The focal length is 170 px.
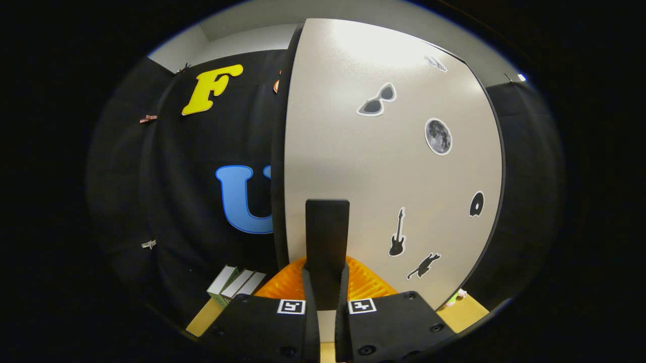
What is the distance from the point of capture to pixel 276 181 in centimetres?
13.7

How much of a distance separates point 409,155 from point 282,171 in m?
0.12

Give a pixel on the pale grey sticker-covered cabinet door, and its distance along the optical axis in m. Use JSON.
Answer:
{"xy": [353, 151], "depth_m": 0.136}

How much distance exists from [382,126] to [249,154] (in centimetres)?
62.6

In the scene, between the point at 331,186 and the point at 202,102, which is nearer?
the point at 331,186

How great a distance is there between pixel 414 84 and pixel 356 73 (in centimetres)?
7.0

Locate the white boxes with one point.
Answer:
(234, 285)

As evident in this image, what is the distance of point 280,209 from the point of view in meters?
0.14

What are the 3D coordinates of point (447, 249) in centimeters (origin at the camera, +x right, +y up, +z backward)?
(16.1, -9.4, -16.2)

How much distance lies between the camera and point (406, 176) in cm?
14.3

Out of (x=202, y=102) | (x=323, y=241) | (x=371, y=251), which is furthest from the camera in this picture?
(x=202, y=102)

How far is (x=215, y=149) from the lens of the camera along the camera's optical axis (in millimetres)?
609

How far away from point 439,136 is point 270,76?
0.81 m

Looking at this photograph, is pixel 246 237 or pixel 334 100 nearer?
pixel 334 100

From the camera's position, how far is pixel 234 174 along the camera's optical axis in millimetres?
635

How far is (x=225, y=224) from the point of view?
2.068ft

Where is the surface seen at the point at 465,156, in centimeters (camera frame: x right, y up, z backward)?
(16.8, 4.4, -14.5)

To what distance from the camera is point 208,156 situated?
0.61 metres

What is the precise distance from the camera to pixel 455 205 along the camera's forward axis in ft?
0.50
